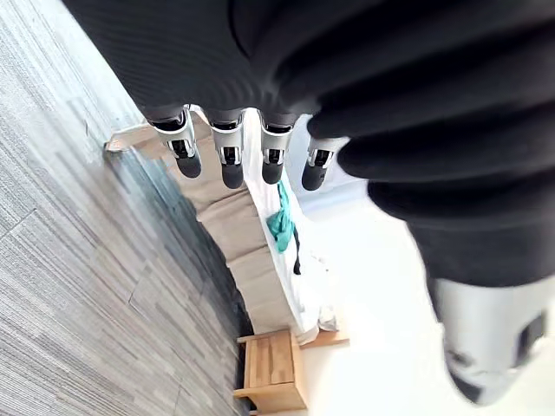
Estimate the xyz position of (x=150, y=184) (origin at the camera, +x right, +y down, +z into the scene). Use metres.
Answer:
(-0.710, -0.179, 1.413)

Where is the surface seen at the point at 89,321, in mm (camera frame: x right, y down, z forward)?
(-626, 340, 856)

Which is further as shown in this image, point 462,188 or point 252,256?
point 252,256

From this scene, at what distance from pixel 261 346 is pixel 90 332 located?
138.2 centimetres

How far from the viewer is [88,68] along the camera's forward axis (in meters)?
1.162

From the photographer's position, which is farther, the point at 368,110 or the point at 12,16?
the point at 12,16

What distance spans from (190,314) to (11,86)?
1.200 meters

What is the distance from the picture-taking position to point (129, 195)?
4.000 feet

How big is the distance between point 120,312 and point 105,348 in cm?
13.5

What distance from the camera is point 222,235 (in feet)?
5.070

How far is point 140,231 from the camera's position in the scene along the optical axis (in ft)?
4.035

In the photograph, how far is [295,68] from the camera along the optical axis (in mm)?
71

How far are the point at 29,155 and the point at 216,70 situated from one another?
103.7 centimetres

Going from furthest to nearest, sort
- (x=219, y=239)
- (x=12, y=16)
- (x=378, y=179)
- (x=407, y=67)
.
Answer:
(x=219, y=239) → (x=12, y=16) → (x=378, y=179) → (x=407, y=67)

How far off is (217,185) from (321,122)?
1.310m

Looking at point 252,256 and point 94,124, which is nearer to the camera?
point 94,124

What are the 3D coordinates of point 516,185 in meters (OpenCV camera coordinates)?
(0.058, -0.008, 0.065)

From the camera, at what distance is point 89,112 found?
1.102m

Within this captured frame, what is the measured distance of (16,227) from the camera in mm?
709

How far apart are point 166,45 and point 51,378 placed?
0.978m

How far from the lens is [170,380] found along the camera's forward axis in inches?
45.63

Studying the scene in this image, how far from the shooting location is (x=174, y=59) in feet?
0.277

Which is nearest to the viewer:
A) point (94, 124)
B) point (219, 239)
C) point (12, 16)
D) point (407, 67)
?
point (407, 67)
